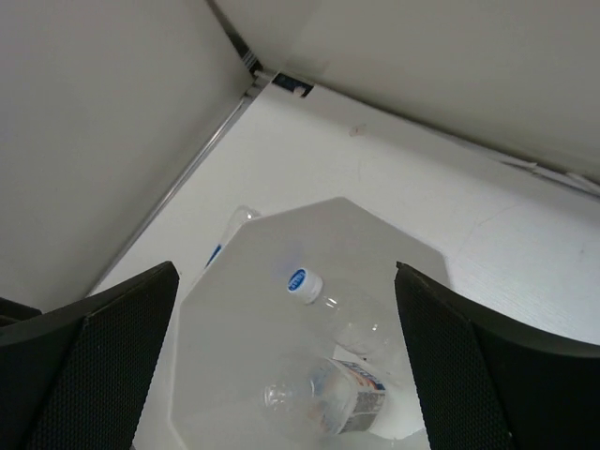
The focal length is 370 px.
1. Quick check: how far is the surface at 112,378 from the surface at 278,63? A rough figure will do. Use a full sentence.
Between the surface at 112,378 and the surface at 278,63, the distance is 31 inches.
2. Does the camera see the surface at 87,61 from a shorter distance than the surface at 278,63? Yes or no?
Yes.
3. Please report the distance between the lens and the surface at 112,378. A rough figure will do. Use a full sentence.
From the viewpoint of this photo, the surface at 112,378 is 4 inches away.
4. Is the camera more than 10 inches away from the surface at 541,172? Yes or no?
Yes.
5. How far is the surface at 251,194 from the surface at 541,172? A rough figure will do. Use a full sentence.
The segment joining the surface at 251,194 and the surface at 541,172 has a length of 18 inches.
